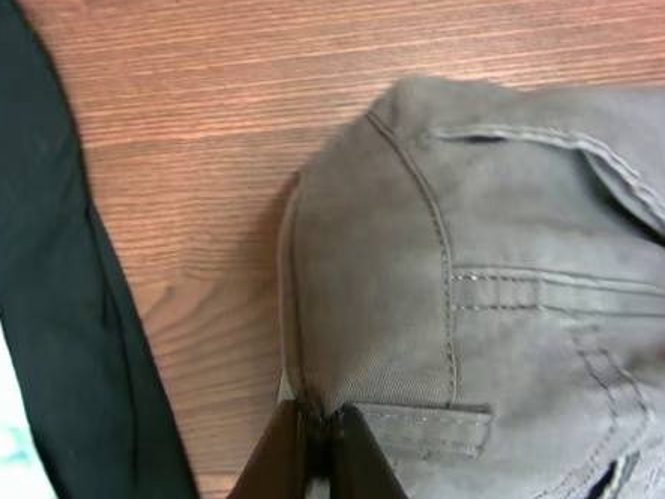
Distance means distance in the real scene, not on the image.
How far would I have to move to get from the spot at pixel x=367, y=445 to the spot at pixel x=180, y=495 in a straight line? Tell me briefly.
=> 28 centimeters or so.
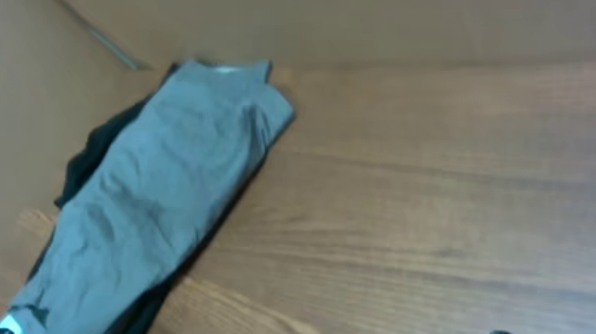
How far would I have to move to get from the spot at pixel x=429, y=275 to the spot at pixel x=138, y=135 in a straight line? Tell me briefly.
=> 52 centimeters or so.
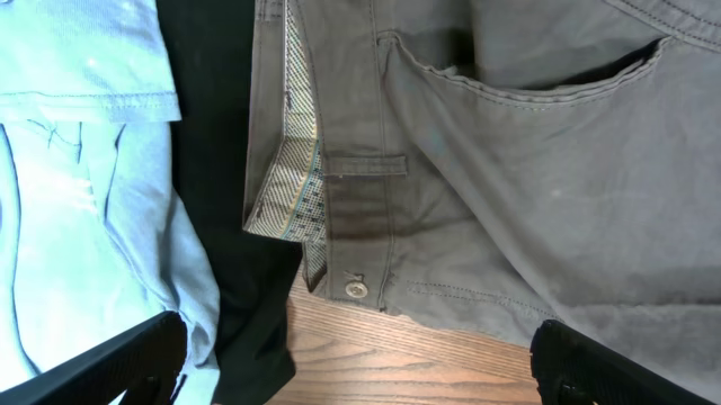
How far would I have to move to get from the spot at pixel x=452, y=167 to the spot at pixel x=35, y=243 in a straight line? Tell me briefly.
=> 28 centimeters or so.
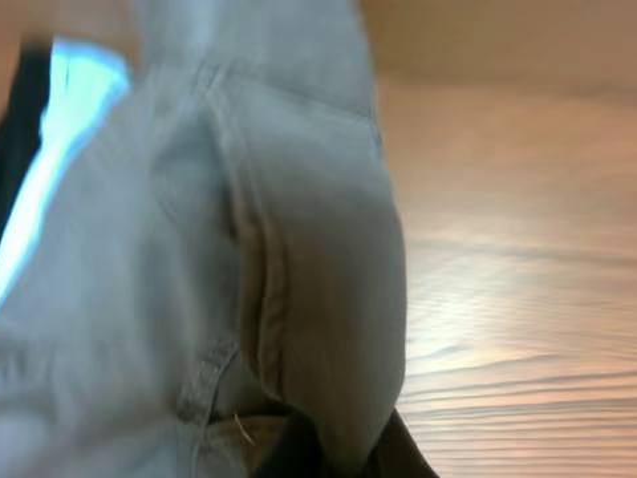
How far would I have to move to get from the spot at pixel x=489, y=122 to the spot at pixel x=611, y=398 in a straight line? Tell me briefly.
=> 27 centimeters or so.
